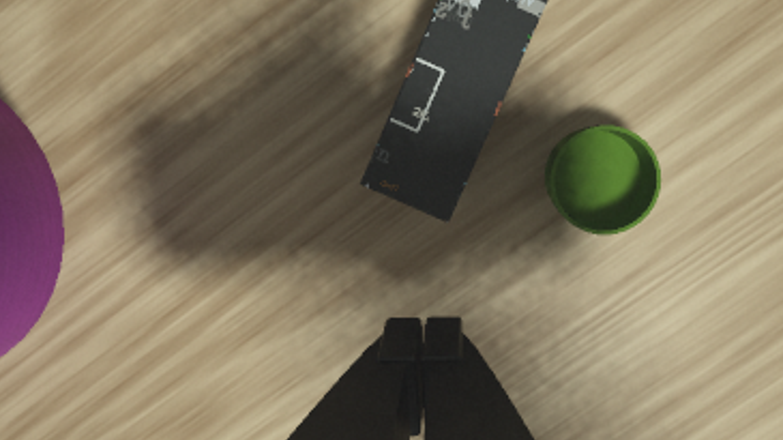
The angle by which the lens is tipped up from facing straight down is 12 deg.
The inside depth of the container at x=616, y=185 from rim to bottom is 1.4cm.
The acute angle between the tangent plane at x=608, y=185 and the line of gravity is 90 deg.
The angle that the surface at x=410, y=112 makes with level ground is 0 deg.
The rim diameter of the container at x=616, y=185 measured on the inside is 2.9cm.
